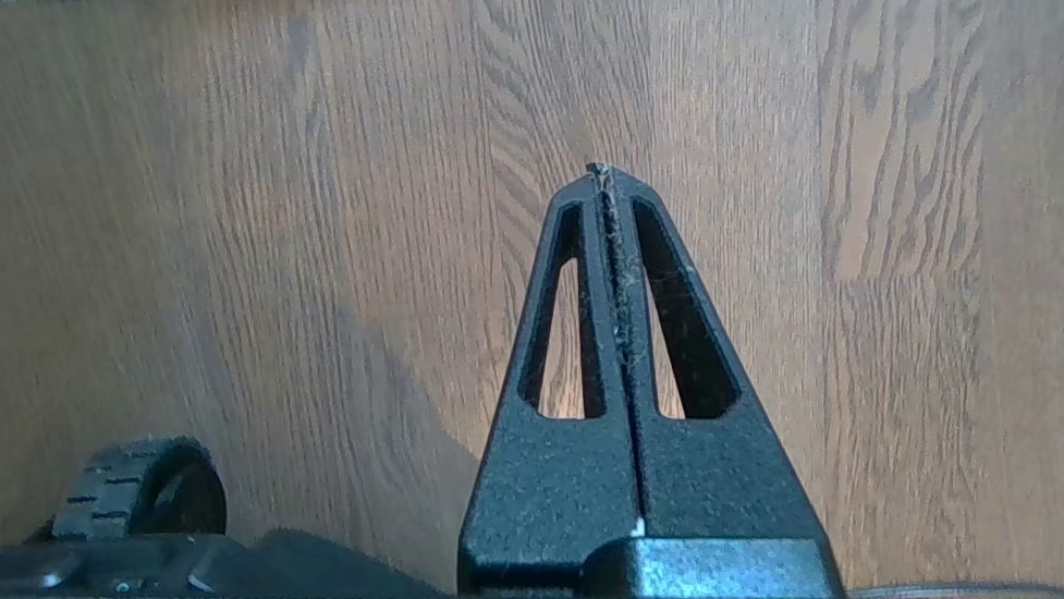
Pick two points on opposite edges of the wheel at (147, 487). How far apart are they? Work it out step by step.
True size ≈ 10.4 cm
Opposite edges: (72, 492), (221, 484)
Size in the image = √((221 − 72)² + (492 − 484)²) = 149 px
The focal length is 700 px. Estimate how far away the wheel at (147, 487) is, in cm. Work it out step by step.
Depth = focal length × true size / size in the image = 700 × 10.4 / 149 = 48.9 cm
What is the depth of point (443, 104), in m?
0.53
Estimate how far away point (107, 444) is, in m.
0.58
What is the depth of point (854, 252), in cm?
53.7
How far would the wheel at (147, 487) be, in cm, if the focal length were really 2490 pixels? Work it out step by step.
Depth = focal length × true size / size in the image = 2490 × 10.4 / 149 = 173.8 cm
